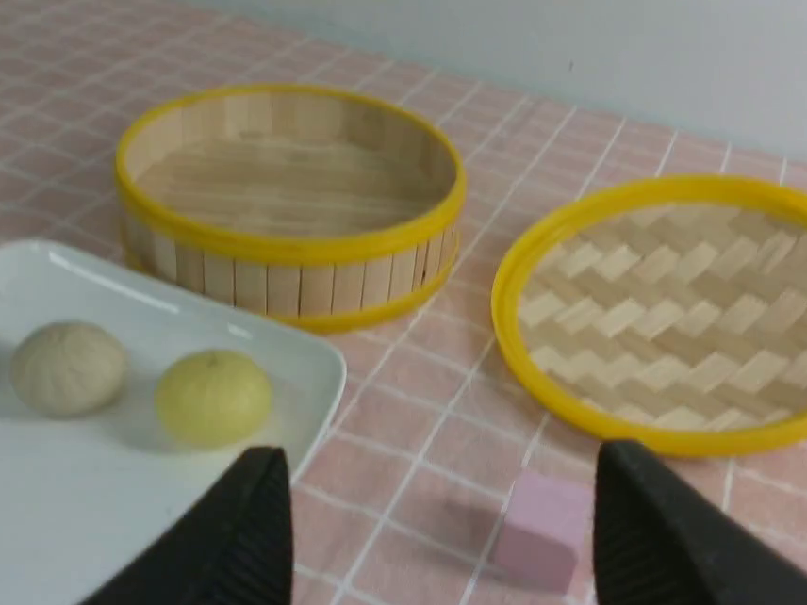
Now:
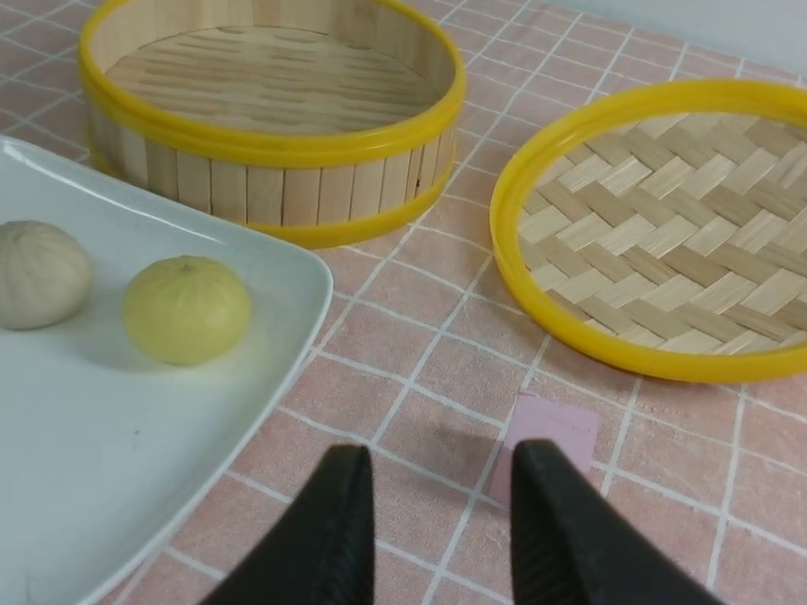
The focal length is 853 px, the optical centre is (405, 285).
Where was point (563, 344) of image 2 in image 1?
[561, 421]
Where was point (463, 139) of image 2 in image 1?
[466, 229]
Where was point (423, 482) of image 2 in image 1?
[432, 555]
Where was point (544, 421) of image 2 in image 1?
[543, 495]
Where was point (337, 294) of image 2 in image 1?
[350, 378]
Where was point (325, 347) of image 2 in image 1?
[340, 427]
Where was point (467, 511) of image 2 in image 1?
[473, 579]
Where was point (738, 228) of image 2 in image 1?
[724, 310]
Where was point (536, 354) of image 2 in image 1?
[536, 431]
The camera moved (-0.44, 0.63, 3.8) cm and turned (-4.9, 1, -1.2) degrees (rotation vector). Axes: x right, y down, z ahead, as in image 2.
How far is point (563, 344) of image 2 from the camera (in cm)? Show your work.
Same point in image 1: (561, 421)
Lens distortion: small
With the camera's turn undone = (561, 421) rotated by (4.9, -1, 1.2) degrees = (542, 350)
Disparity in x = 542 − 563 = -21 px
Pixels from centre = 542 − 405 = 137 px
Depth = (focal length × move right − pixels from centre × move ahead) ÷ disparity = (853 × (-0.44) − 137 × 3.8) ÷ (-21) = (-375.32 − 520.6) ÷ (-21) = -895.92 ÷ (-21) = 42.7 cm
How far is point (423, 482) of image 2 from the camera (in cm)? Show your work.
Same point in image 1: (432, 555)
Lens distortion: small
With the camera's turn undone = (432, 555) rotated by (4.9, -1, 1.2) degrees = (412, 477)
Disparity in x = 412 − 423 = -11 px
Pixels from centre = 412 − 405 = 7 px
Depth = (focal length × move right − pixels from centre × move ahead) ÷ disparity = (853 × (-0.44) − 7 × 3.8) ÷ (-11) = (-375.32 − 26.6) ÷ (-11) = -401.92 ÷ (-11) = 36.5 cm
